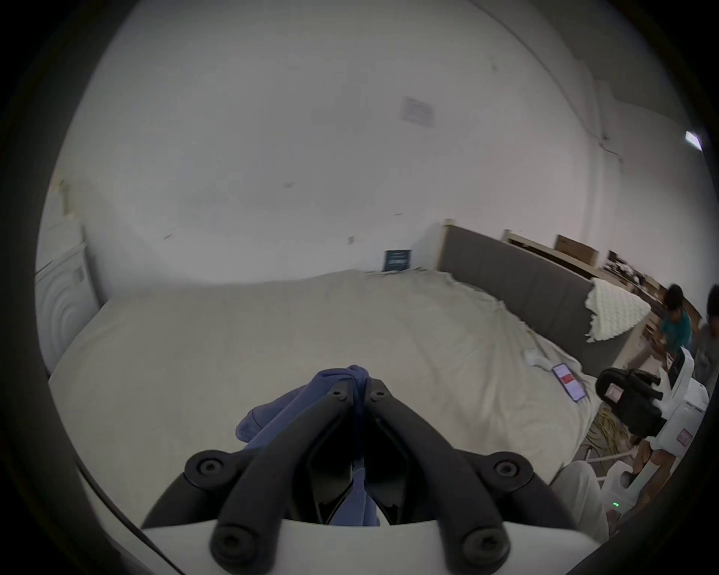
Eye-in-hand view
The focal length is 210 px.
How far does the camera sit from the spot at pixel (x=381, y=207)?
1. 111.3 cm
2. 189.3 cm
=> 1
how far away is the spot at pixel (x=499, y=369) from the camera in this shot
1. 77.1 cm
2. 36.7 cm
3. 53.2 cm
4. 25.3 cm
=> 3
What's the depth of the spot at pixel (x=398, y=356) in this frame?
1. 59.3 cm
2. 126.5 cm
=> 1
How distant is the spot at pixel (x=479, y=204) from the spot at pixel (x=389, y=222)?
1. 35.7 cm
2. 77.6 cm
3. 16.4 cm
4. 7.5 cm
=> 2
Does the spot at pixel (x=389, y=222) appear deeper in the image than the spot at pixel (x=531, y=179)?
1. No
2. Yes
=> 1
